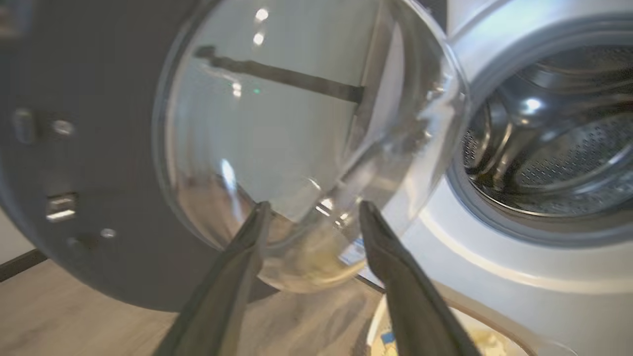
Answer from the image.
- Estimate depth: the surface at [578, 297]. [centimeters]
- 38.0 cm.
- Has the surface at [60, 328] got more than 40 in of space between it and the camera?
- No.
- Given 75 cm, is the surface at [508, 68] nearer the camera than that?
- Yes.
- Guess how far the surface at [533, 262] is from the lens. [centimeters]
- 41.4 cm.
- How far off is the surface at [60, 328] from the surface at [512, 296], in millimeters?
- 934 mm.
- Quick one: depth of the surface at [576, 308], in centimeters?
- 38.9 cm.
